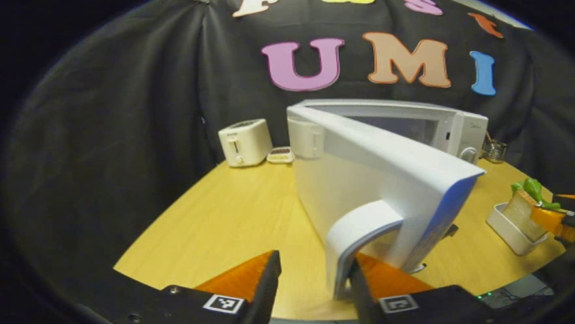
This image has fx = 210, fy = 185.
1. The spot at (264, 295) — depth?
8.2 cm
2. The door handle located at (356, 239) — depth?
10.1 cm
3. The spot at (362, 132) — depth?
14.8 cm
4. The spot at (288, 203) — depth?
45.6 cm
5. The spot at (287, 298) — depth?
22.0 cm
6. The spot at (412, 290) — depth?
6.8 cm
